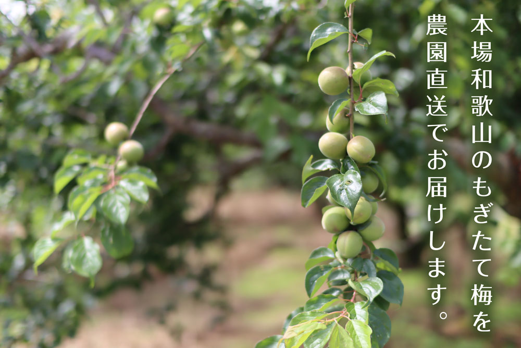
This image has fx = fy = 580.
* **the thin twig near (147, 103) major axis length:** 27.9 cm
* **the green leaf near (85, 257) real width:** 4.4 cm
* **true length of the cluster of green plums near (360, 155):** 23.0 cm
* **gripper opening for the unripe plum fruit near (333, 81):** 3.7 cm
* **the unripe plum fruit near (333, 81) observed depth:** 70.9 cm
